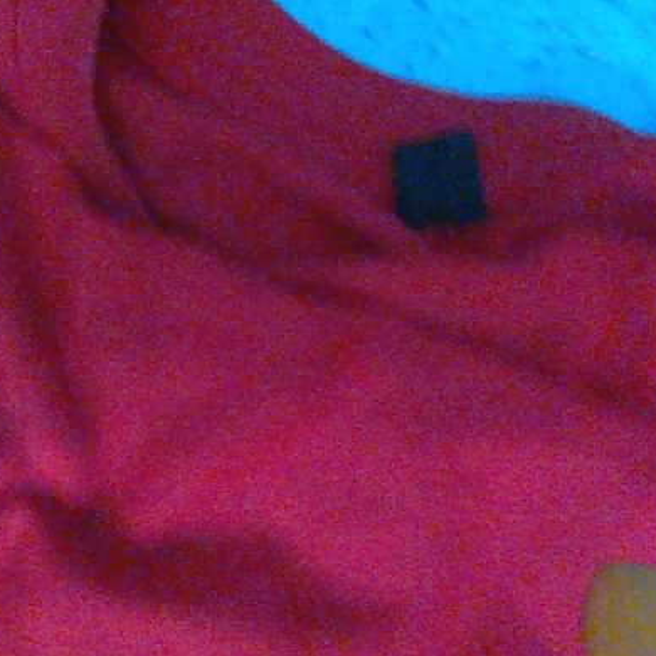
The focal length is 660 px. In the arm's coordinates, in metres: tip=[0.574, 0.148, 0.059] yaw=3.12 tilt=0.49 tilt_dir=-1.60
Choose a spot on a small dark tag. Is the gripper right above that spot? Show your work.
Small dark tag: at (441, 177)
Where the gripper would land: (254, 534)
Error right in the picture ≈ 0.037 m
Error up in the picture ≈ 0.071 m
Picture right, in the arm's axes = (cos(yaw), sin(yaw)) = (cos(3.12), sin(3.12)) = (-1.000, 0.022)
Picture up, in the arm's axes = (-sin(yaw), cos(yaw)) = (-0.022, -1.000)
Move = error right · picture right + error up · picture up = 0.037 · (-1.000, 0.022) + 0.071 · (-0.022, -1.000) = (-0.039, -0.070) m
Target = tip + move = (0.574, 0.148) + (-0.039, -0.070) = (0.535, 0.078) m
Distance to move = √((-0.039)² + (-0.070)²) = 0.080 m
Lined up (within 0.02 m)? 0.080 ≥ 0.02, so no
